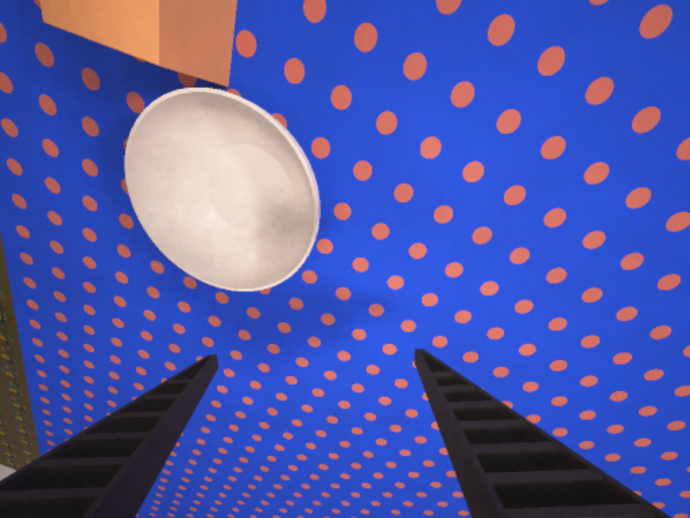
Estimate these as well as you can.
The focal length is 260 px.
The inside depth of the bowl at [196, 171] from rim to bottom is 3.7 cm.
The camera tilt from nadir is 27 degrees.
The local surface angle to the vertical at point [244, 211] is 90 degrees.
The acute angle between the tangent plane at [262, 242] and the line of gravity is 56 degrees.
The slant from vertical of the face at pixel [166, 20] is 0 degrees.
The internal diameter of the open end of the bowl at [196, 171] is 11.6 cm.
